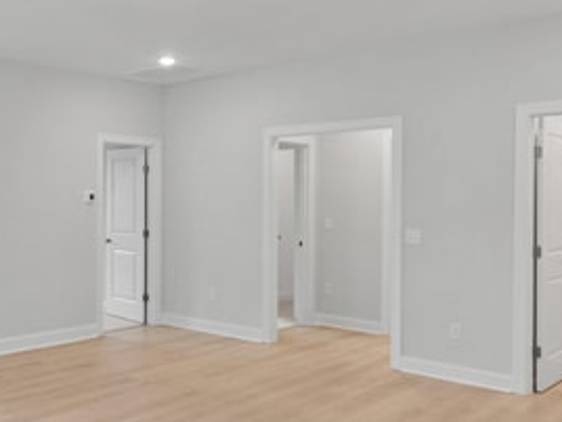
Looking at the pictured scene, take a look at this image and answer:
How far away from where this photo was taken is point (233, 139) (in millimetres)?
6697

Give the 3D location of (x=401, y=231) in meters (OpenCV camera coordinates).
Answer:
(0.94, 0.17, 5.70)

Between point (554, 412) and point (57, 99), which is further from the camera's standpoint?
point (57, 99)

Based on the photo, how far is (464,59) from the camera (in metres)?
5.42

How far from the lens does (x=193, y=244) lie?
23.0 ft

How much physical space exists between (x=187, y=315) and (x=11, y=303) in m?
2.05

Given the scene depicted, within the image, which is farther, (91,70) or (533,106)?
(91,70)

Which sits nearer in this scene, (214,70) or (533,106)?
(533,106)

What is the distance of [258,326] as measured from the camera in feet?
21.7

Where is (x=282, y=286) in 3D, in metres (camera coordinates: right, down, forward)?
(-0.03, 1.05, 9.37)

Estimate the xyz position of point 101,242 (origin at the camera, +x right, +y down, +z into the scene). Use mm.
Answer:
(-1823, 322, 6467)

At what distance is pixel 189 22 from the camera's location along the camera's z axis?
188 inches

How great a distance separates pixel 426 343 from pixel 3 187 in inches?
151

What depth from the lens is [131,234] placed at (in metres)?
7.38

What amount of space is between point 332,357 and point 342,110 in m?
2.19

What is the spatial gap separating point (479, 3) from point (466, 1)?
0.11 meters

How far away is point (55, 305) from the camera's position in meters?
6.07

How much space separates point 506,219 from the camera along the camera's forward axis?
17.3 ft

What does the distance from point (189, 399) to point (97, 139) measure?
10.0 ft

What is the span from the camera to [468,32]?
539 cm

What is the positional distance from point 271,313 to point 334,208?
5.55ft
